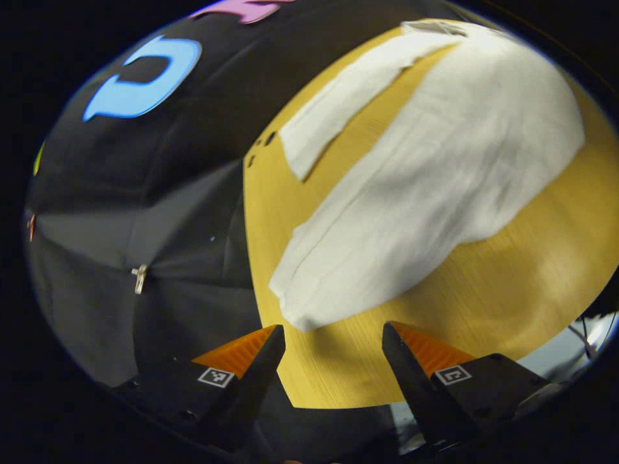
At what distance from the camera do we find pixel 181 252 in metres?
0.559

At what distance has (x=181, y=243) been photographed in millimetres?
560

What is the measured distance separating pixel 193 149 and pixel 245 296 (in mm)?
536

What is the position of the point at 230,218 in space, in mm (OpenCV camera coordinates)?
(-263, -53, 648)

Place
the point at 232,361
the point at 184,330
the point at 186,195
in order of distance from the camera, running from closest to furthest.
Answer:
the point at 232,361, the point at 184,330, the point at 186,195

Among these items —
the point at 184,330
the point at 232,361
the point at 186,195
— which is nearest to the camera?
the point at 232,361

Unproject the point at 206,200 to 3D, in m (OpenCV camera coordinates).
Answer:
(-0.334, -0.114, 0.597)

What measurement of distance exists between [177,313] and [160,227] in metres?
0.296

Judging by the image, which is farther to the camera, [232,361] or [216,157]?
[216,157]

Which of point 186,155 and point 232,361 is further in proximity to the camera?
point 186,155

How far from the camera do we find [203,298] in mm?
526

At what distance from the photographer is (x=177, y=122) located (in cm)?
39.0

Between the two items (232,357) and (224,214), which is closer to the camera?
(232,357)

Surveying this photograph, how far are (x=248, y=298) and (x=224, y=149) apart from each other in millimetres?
533

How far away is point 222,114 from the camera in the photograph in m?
0.449

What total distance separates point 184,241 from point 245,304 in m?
0.293

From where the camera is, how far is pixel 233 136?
53.4cm

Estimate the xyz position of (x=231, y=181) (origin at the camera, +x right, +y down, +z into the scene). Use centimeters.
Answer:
(-25.9, -18.8, 63.0)

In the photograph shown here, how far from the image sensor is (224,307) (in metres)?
0.541

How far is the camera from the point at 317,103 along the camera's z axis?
1.032 feet

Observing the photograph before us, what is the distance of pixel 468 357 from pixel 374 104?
311mm

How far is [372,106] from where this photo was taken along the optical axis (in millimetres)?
220

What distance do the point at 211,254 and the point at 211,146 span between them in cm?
38.1
